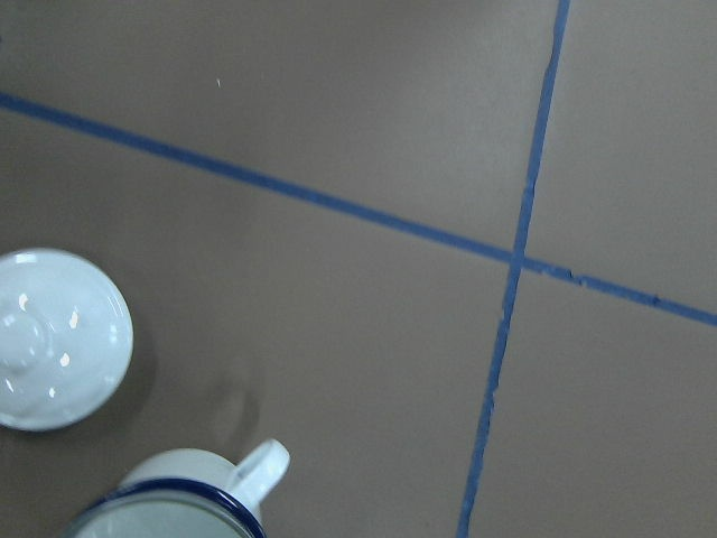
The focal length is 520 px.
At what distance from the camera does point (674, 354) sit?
0.422m

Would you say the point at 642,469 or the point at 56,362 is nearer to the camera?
the point at 56,362

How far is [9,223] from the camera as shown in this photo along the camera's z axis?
0.340m

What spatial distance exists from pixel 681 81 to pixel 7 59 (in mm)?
531

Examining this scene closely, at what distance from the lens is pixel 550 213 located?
0.414 m

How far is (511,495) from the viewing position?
38.2cm

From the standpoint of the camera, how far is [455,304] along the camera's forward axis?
1.282 ft

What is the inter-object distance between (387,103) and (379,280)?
0.445 feet

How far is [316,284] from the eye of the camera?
37.3cm

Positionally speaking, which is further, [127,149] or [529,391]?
[529,391]

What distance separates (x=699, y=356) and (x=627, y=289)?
0.275 feet

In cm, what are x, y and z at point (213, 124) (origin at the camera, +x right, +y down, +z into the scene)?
(-10.3, -10.4, 37.0)

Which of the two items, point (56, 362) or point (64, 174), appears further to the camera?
point (64, 174)

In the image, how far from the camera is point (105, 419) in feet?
1.112

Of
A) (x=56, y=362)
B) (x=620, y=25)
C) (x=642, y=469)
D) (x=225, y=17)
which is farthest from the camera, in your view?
(x=620, y=25)

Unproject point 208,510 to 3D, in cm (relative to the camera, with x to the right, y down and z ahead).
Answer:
(-6.9, 11.0, 24.1)

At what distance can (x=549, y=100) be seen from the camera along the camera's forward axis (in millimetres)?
425

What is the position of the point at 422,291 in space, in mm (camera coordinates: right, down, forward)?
(47, 15, 387)

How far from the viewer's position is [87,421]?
33.7cm

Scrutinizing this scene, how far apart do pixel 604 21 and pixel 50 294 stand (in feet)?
1.568

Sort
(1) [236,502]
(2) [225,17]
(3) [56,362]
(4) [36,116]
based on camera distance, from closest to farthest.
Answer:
(1) [236,502] → (3) [56,362] → (4) [36,116] → (2) [225,17]

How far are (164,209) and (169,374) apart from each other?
4.44 inches

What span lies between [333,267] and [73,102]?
0.210 metres
